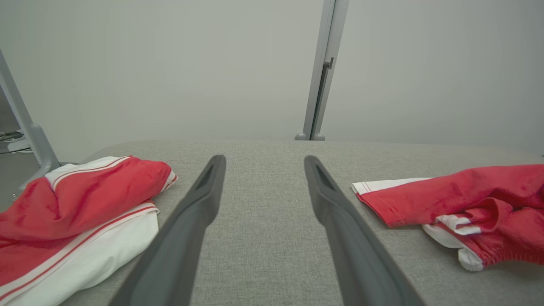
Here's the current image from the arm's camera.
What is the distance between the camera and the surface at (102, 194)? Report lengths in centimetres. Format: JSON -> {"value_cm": 21.0}
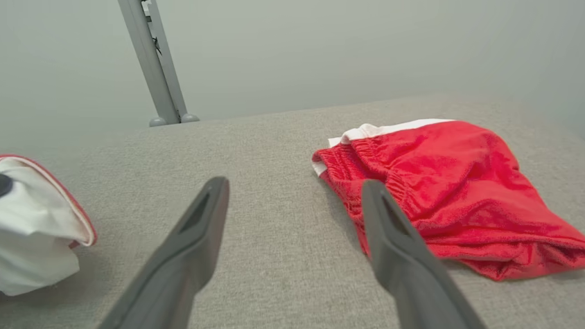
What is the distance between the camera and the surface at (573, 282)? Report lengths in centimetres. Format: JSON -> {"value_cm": 20.0}
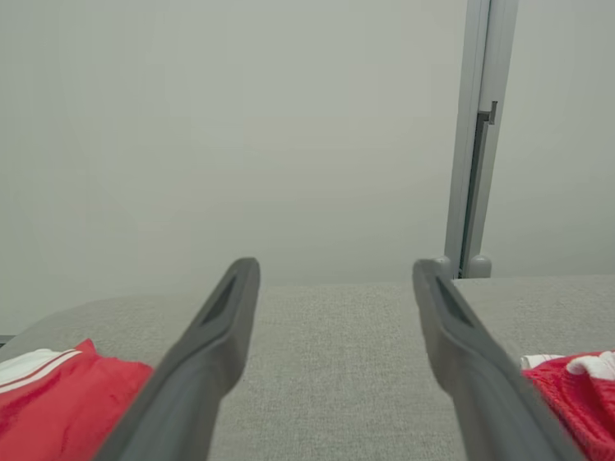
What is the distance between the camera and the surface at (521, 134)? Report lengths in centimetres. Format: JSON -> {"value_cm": 59.2}
